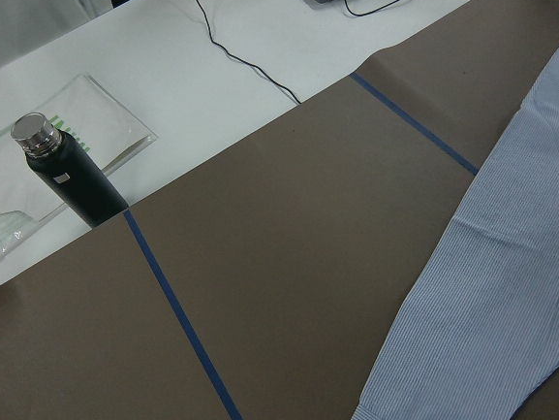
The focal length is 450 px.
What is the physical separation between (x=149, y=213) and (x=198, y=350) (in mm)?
211

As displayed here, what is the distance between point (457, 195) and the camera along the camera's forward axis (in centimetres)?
56.0

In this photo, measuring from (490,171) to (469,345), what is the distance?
0.226 metres

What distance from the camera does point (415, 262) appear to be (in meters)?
0.523

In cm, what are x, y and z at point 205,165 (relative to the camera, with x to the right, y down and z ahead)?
(-10.7, -6.5, 65.4)

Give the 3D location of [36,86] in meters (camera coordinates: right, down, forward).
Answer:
(-0.539, -0.273, 0.990)

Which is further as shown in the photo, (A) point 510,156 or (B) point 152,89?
(B) point 152,89

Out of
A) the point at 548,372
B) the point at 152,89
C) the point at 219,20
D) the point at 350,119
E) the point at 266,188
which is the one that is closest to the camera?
the point at 548,372

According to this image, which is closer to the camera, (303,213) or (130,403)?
(130,403)

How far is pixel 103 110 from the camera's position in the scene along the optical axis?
2.972 feet

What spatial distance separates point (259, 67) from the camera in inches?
35.81

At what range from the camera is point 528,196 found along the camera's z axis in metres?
0.543

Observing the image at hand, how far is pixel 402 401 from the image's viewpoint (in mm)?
446

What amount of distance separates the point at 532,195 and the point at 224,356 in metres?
0.409

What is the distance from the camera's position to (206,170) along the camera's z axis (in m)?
0.648

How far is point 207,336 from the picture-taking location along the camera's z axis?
1.694ft

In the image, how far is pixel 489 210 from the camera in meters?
0.542

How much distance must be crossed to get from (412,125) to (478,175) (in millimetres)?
115

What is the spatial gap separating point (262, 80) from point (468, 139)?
1.421ft

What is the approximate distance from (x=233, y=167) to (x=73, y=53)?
643mm

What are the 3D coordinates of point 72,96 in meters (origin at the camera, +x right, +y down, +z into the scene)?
(-0.438, -0.240, 0.946)

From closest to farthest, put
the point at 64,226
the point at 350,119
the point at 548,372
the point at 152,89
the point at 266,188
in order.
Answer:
the point at 548,372 < the point at 266,188 < the point at 350,119 < the point at 64,226 < the point at 152,89

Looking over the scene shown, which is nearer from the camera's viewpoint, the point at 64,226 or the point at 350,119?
the point at 350,119
